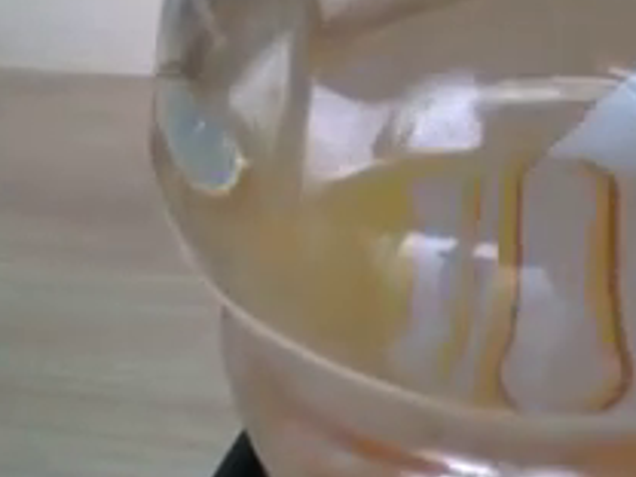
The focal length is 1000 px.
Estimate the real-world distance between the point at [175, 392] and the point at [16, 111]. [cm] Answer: 25.1 centimeters
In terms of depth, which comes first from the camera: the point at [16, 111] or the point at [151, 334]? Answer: the point at [151, 334]
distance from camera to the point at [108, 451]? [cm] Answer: 30.1 centimeters
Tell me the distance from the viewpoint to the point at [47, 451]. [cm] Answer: 30.5 centimeters
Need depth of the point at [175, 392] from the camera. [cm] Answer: 31.7 centimeters
